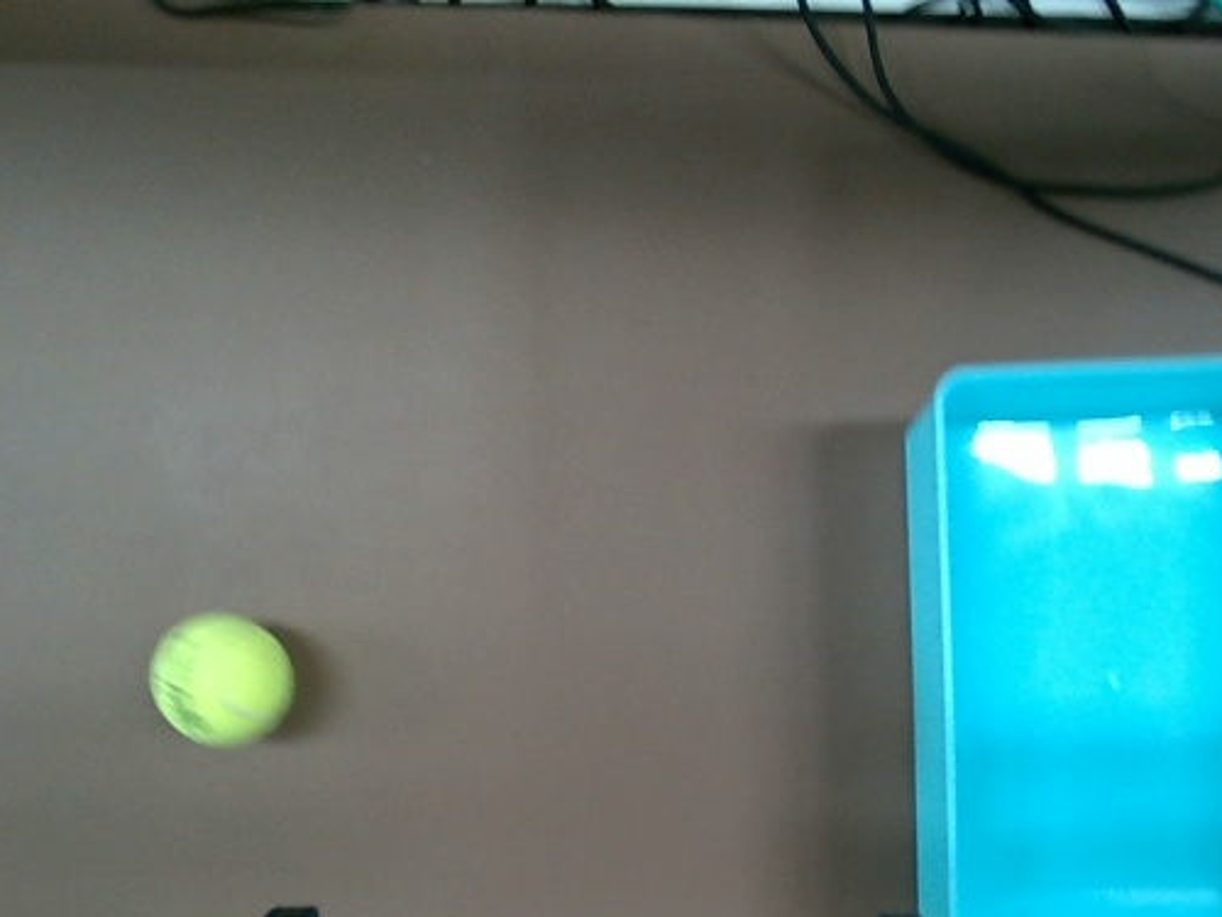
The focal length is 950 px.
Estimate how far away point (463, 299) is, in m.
0.529
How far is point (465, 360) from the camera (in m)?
0.531
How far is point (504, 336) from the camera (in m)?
0.530
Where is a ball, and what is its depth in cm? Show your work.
Location: (223, 678)
Edges: (147, 679), (296, 679)
Size in pixels = 296 - 147 = 149 px
Real size ~ 7.3 cm
Depth = focal length * real size / size in pixels = 950 * 7.3 / 149 = 46.5 cm
